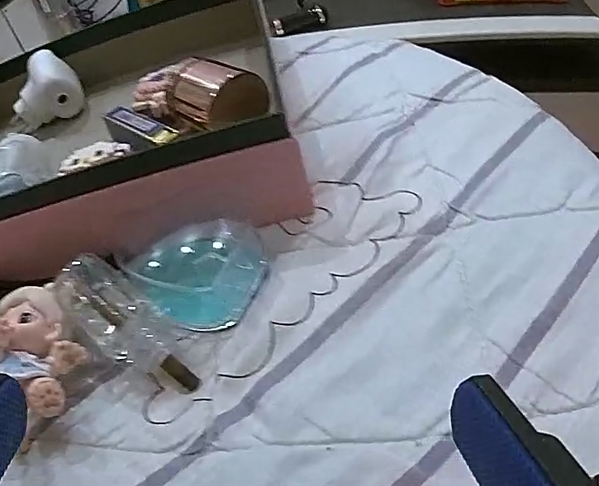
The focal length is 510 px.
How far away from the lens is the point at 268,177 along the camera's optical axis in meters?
0.236

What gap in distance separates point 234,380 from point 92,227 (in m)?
0.110

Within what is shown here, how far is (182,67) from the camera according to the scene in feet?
0.960

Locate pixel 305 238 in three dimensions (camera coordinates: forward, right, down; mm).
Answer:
(243, 3, -2)

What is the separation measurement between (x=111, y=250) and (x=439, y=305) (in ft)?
0.541

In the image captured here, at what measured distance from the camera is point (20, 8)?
1.162 metres

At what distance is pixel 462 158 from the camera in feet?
0.834

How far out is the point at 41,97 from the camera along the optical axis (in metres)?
0.353

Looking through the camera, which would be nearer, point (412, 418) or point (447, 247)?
point (412, 418)

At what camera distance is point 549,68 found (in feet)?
3.299

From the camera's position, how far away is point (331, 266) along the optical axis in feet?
0.745

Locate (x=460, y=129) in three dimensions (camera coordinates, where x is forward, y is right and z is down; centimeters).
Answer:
(27.0, 9.1, -6.2)

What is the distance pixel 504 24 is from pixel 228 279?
1020 mm

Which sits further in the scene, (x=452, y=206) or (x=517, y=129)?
(x=517, y=129)

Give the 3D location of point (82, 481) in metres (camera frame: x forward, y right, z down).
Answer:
(0.175, -0.084, 0.097)

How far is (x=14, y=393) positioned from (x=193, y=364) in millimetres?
113

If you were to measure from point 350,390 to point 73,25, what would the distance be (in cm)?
149.1

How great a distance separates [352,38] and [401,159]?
0.530 feet

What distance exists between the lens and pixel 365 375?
0.613 ft

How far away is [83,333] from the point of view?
20.7cm

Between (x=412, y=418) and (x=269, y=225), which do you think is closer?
(x=412, y=418)

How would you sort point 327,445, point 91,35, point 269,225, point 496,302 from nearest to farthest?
1. point 327,445
2. point 496,302
3. point 269,225
4. point 91,35

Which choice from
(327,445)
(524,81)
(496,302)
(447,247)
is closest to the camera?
(327,445)
